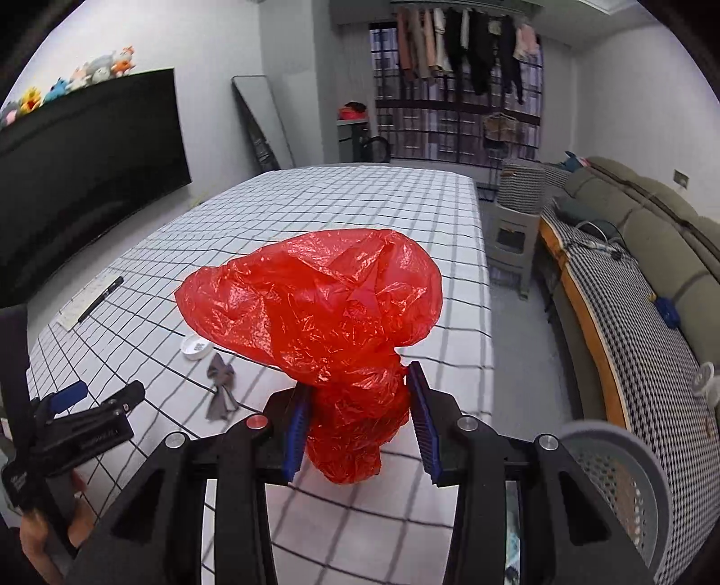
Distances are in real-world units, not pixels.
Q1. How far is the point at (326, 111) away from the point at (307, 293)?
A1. Best guess: 255cm.

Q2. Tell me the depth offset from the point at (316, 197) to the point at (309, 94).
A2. by 112cm

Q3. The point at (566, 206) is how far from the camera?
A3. Maybe 124cm.

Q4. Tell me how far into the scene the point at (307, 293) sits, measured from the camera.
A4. 10cm.

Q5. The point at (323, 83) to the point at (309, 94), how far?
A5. ~21cm

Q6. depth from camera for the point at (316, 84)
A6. Estimated at 170cm.

